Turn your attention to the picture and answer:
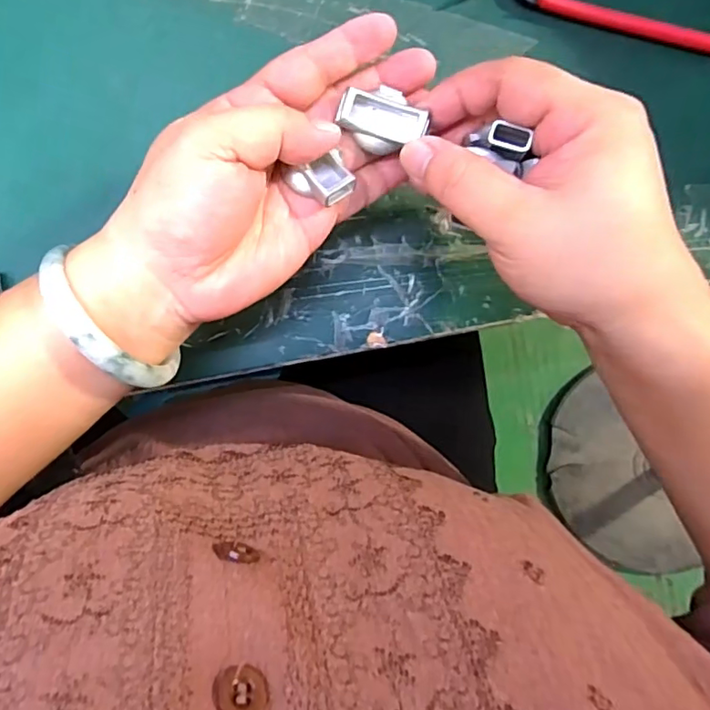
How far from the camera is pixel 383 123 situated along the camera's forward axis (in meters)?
0.216

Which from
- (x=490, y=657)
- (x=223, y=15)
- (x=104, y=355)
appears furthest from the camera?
(x=223, y=15)

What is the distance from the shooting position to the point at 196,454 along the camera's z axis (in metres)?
0.227

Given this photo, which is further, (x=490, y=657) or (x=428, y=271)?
(x=428, y=271)

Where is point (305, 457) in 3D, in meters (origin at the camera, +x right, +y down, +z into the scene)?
(-0.021, 0.039, 0.224)

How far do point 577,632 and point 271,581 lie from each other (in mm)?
89

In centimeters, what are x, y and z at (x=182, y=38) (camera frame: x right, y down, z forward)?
(-9.5, -17.5, 27.9)

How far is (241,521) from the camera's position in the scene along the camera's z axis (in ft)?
0.621

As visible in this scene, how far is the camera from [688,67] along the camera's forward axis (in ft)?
0.981

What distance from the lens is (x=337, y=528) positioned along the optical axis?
7.54 inches

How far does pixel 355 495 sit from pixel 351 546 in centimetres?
2.1

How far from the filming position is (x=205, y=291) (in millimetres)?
200

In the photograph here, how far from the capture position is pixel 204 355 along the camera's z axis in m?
0.293

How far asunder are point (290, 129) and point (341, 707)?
0.173 meters

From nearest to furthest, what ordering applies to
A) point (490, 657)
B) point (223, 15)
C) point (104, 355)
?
1. point (490, 657)
2. point (104, 355)
3. point (223, 15)

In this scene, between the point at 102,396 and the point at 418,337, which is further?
the point at 418,337

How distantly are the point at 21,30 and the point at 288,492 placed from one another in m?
0.291

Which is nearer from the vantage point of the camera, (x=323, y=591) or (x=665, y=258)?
(x=323, y=591)

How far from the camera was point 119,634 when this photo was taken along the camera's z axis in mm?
146

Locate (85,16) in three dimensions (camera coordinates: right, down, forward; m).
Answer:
(-0.151, -0.190, 0.275)

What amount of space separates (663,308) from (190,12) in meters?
0.271

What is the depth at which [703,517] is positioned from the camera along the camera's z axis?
0.272m

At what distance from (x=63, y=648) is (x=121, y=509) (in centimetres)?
4.5
